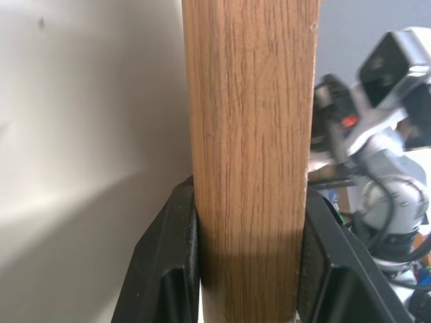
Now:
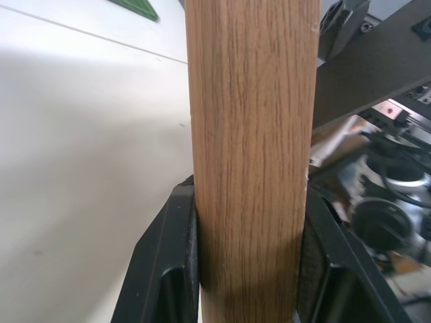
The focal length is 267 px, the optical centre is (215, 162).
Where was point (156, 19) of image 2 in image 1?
out of view
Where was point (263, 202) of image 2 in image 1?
moved
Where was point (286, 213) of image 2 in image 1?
moved
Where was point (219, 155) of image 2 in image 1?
moved
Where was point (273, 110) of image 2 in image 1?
moved
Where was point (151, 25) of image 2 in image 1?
out of view
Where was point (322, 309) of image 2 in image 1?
on the gripper
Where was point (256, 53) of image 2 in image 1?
moved
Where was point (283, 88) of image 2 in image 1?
moved
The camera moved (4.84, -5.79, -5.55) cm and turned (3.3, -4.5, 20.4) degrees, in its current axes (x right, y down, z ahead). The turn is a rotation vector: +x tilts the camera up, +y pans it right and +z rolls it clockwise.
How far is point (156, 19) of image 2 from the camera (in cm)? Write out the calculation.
Same point in image 1: out of view, so can't triangulate
Depth ≈ 47.0 cm
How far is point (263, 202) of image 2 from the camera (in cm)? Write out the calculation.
Same point in image 1: it moved, so can't triangulate
Depth ≈ 6.5 cm
